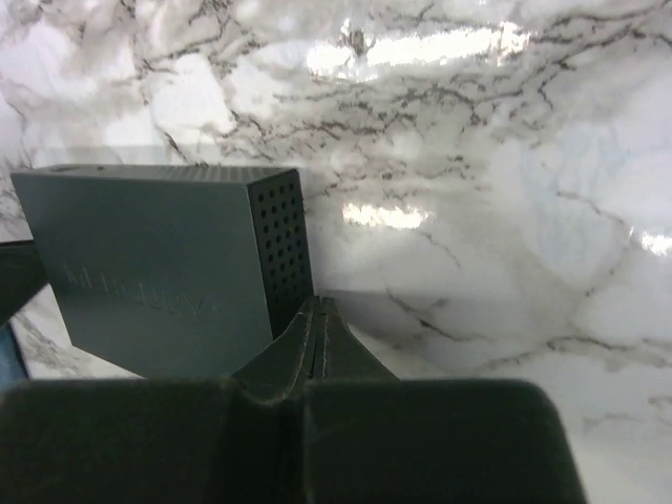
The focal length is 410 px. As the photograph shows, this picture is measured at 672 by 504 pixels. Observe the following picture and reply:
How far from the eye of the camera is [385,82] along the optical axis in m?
0.11

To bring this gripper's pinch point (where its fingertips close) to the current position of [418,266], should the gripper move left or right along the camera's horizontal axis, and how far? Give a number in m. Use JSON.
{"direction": "right", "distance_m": 0.031}

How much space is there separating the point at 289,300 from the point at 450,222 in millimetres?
60

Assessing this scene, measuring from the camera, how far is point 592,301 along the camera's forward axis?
105 millimetres

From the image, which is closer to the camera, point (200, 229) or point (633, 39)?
point (633, 39)

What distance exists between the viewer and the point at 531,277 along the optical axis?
0.11 m

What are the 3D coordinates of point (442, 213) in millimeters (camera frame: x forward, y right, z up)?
(118, 30, 12)

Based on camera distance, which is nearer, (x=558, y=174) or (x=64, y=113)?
(x=558, y=174)

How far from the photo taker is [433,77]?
0.11 metres

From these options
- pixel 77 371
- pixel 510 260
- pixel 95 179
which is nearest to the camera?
pixel 510 260

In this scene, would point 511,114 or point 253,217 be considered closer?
point 511,114

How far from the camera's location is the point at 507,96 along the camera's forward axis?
0.325ft

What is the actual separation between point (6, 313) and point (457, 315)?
0.23m

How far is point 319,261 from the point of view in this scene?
0.15m

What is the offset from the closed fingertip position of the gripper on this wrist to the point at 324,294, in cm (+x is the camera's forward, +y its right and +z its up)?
(0.4, 0.1, 0.5)

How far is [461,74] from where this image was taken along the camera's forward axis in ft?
0.34

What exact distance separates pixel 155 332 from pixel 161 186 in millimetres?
70

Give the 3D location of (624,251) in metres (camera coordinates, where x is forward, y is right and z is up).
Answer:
(0.098, 0.068, 0.001)

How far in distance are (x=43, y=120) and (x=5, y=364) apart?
0.895 ft

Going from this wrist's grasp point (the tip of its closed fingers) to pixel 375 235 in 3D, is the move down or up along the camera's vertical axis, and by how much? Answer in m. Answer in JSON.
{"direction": "up", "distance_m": 0.026}

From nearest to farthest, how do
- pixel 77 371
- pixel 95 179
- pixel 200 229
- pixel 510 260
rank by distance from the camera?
pixel 510 260 < pixel 200 229 < pixel 95 179 < pixel 77 371

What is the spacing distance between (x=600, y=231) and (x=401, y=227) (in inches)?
2.05

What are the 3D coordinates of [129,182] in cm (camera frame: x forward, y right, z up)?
(15.0, -7.7, 2.6)

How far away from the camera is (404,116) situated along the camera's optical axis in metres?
0.11

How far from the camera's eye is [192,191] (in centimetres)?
13.2

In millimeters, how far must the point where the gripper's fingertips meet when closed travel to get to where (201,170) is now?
67

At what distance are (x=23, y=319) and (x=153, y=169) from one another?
0.27 metres
